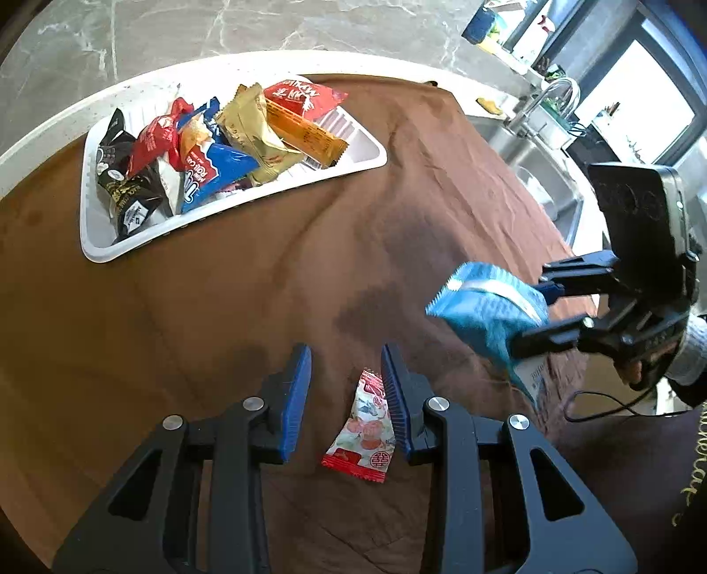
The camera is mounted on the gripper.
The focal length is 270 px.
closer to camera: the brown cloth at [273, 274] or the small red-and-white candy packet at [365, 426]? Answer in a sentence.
Weighing the brown cloth at [273, 274] against the small red-and-white candy packet at [365, 426] for camera distance, the nearer is the small red-and-white candy packet.
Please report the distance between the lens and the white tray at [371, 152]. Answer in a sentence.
From where the picture was taken, the white tray at [371, 152] is about 25.1 centimeters away.
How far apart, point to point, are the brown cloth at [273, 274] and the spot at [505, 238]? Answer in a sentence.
Between the brown cloth at [273, 274] and the spot at [505, 238], the distance is 29.5 centimeters.
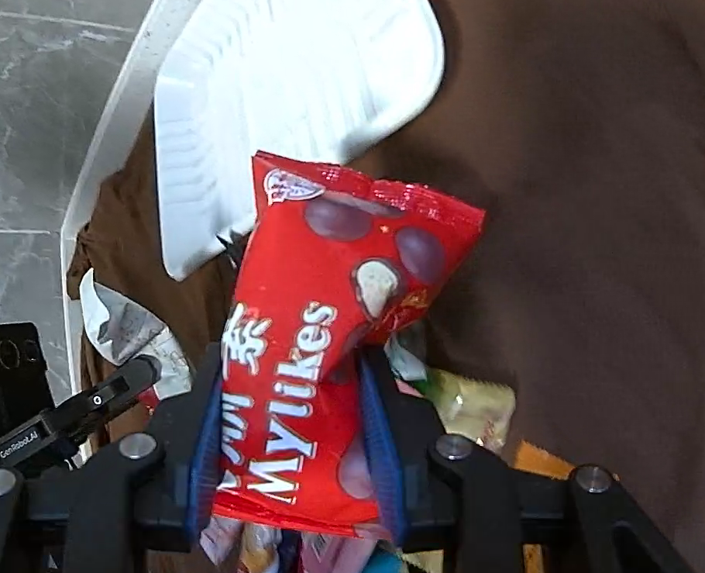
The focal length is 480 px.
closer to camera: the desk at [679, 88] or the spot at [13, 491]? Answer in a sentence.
Weighing the desk at [679, 88] against the spot at [13, 491] for camera distance, the nearer is the spot at [13, 491].
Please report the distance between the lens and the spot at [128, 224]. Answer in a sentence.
From where the picture was taken, the spot at [128, 224] is about 49.4 centimeters away.
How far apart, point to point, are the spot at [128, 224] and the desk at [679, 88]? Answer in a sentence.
Between the spot at [128, 224] and the desk at [679, 88], the distance is 52.6 centimeters.
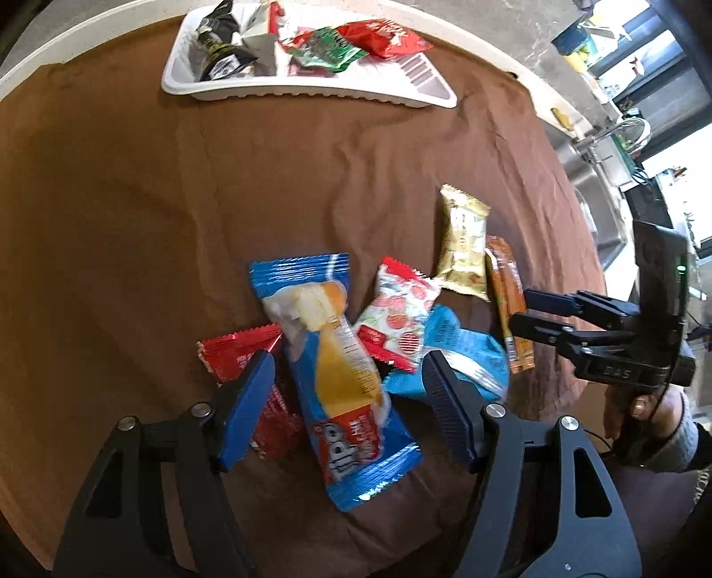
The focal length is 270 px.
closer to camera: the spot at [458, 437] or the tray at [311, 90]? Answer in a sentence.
Weighing the spot at [458, 437] against the tray at [311, 90] for camera distance, the nearer is the spot at [458, 437].
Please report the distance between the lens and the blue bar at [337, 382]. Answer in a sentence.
From where the picture was taken, the blue bar at [337, 382] is about 12.2 centimeters away.
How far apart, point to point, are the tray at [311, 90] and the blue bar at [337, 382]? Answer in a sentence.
Between the tray at [311, 90] and the blue bar at [337, 382], the distance is 21.4 centimeters.
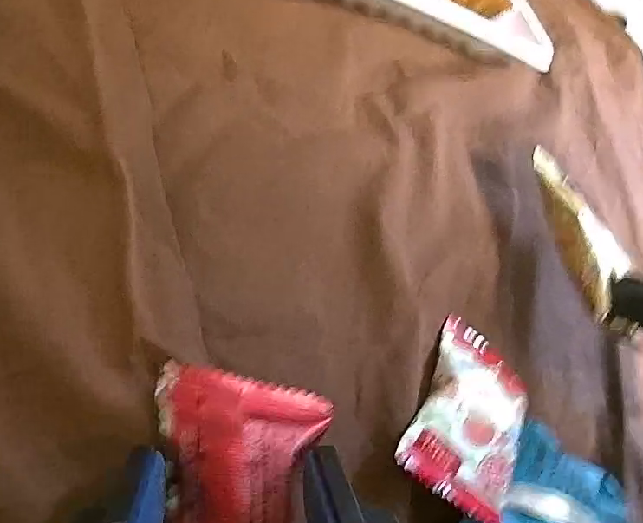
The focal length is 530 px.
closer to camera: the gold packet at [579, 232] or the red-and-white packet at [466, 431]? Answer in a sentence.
Weighing the gold packet at [579, 232] against the red-and-white packet at [466, 431] for camera distance, the nearer is the red-and-white packet.
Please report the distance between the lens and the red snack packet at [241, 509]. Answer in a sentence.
From where the picture was taken, the red snack packet at [241, 509] is about 10.6 centimeters away.
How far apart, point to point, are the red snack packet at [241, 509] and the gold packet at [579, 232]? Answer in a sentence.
Between the red snack packet at [241, 509] and the gold packet at [579, 232], the distance is 16.5 centimeters.
